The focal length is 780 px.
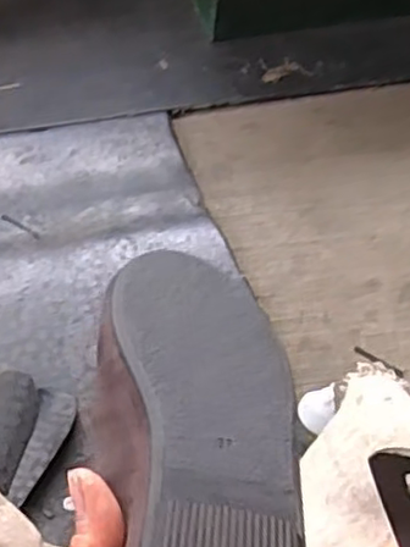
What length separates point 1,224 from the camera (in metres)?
0.93

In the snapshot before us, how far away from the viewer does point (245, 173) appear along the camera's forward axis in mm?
1028

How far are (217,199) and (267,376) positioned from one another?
2.232 ft

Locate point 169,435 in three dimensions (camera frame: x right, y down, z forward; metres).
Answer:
(-0.014, 0.063, 0.304)

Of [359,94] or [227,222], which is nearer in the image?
[227,222]

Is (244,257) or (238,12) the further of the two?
(238,12)

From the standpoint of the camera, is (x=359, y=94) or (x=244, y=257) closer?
(x=244, y=257)

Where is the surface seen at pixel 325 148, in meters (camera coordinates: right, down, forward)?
(0.156, -0.165, 1.056)

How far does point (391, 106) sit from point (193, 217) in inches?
12.97

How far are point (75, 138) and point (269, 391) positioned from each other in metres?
0.74

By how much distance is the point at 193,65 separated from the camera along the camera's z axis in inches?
42.76

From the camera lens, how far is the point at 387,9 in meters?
1.14

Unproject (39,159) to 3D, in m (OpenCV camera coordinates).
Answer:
(-0.211, -0.146, 0.984)

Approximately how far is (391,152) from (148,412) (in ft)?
2.73

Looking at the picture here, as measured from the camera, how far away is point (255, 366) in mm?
342

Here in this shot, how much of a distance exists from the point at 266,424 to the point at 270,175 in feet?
2.42

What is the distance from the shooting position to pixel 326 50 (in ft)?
3.67

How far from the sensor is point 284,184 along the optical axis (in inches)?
40.35

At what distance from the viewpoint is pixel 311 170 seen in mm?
1039

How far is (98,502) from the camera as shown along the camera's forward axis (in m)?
0.29

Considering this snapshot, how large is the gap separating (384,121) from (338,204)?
151 mm
